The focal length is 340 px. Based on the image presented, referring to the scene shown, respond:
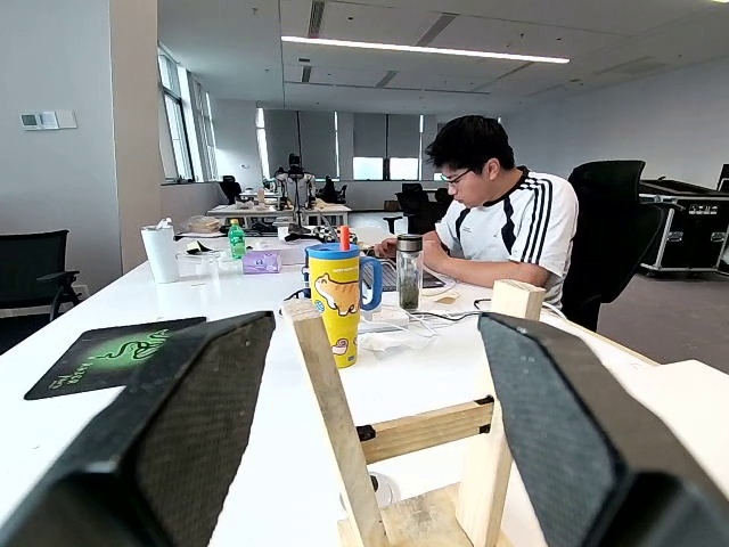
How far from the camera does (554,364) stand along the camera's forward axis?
0.203ft

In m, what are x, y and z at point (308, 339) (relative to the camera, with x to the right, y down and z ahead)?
(-0.031, 0.020, 0.167)

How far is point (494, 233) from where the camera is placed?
3.297 feet

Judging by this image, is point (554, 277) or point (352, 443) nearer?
point (352, 443)

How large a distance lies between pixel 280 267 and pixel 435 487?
87.0cm

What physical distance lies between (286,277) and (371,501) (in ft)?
2.818

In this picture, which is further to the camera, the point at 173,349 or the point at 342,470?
the point at 342,470

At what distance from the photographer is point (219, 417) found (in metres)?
0.071

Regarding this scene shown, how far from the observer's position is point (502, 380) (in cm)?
8.3

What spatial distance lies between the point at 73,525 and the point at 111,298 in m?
0.984

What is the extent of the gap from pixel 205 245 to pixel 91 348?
829 millimetres

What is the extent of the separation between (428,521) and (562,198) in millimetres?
902

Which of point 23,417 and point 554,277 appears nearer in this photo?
point 23,417

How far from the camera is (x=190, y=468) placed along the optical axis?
0.203ft

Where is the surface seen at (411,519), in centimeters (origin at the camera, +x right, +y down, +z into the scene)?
(3.4, 18.6, 29.1)

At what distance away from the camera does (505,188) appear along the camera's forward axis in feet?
3.213

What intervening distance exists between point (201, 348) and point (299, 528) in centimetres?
30.8

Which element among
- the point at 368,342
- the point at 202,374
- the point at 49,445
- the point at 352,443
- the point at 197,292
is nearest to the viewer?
the point at 202,374

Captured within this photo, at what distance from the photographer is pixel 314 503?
0.327 meters

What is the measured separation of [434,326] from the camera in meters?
0.693

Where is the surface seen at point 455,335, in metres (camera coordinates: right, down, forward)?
(0.159, 0.073, 0.657)

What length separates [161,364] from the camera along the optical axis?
0.064m

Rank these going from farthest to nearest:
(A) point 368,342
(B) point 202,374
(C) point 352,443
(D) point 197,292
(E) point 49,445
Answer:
1. (D) point 197,292
2. (A) point 368,342
3. (E) point 49,445
4. (C) point 352,443
5. (B) point 202,374
